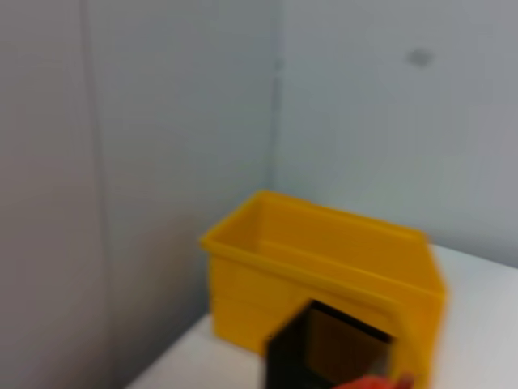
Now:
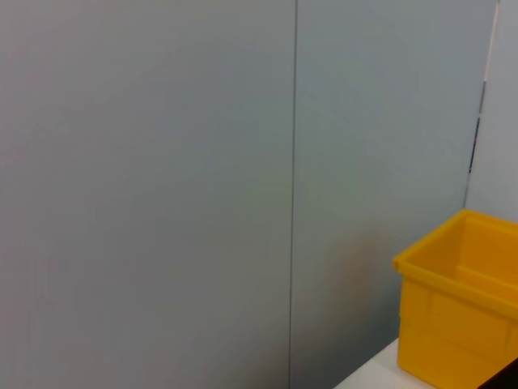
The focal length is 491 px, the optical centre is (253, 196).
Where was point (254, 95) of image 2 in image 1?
[22, 91]
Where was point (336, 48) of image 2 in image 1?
[106, 49]
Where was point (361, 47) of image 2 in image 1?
[131, 49]
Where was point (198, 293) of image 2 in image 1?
out of view
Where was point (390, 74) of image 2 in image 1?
[163, 74]
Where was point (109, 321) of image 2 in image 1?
out of view
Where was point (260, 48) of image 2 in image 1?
[25, 47]
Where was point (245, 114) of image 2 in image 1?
[14, 109]
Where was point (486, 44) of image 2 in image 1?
[251, 50]
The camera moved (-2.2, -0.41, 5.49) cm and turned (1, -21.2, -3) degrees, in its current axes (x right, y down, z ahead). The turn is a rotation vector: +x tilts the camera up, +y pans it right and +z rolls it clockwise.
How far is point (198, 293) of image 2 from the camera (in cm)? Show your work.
In image 1: out of view, so can't triangulate
Depth by eye ≈ 35.2 cm
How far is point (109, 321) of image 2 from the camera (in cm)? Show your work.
In image 1: out of view, so can't triangulate
Depth by eye ≈ 30.2 cm
